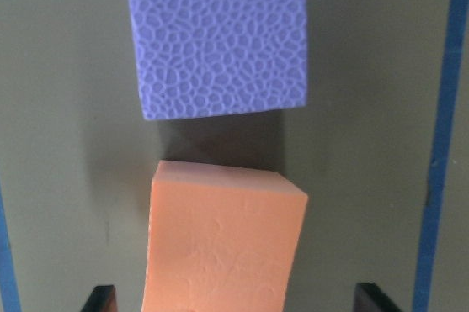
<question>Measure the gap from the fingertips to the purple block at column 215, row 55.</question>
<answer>Approx. 0.091 m</answer>
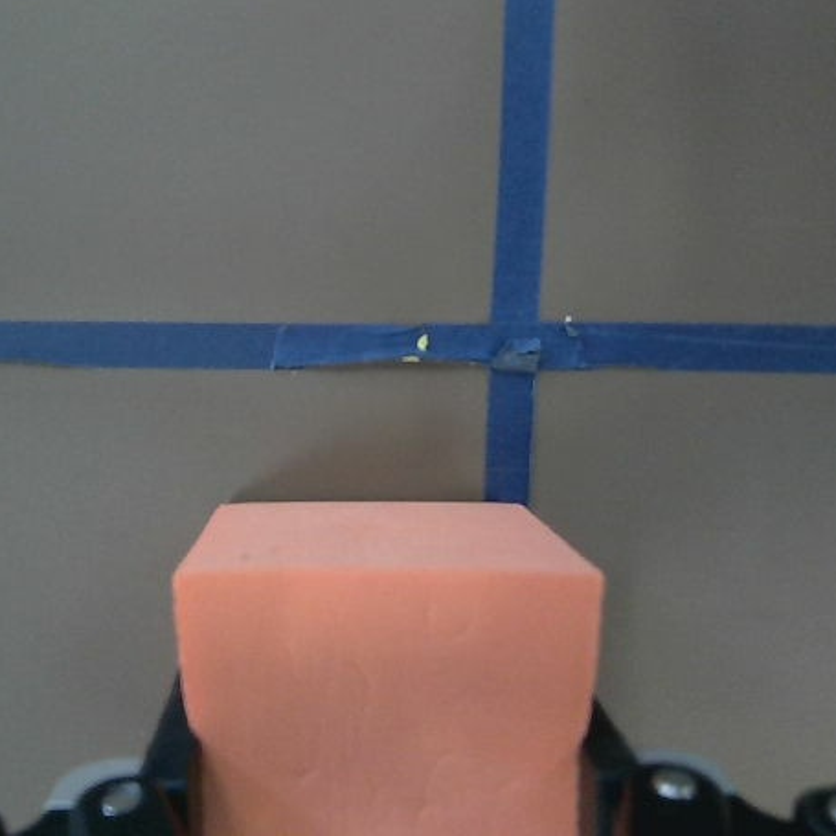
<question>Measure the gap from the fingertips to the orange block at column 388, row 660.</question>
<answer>Approx. 0.036 m</answer>
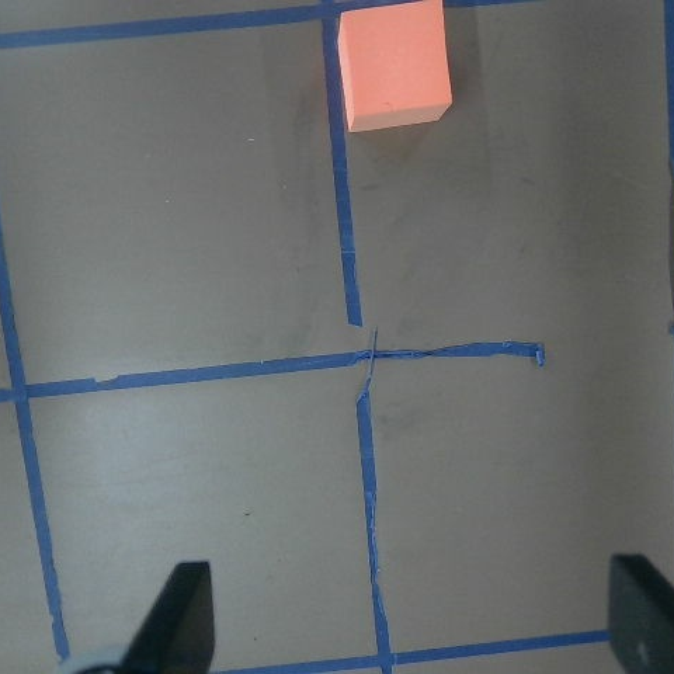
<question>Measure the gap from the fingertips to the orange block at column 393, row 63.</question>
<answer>Approx. 0.322 m</answer>
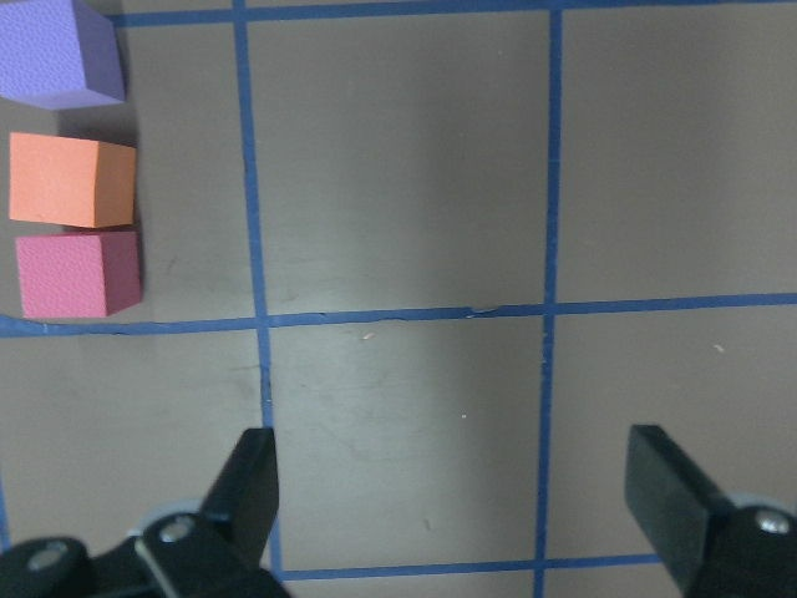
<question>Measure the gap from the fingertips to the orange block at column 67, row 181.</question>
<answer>Approx. 0.372 m</answer>
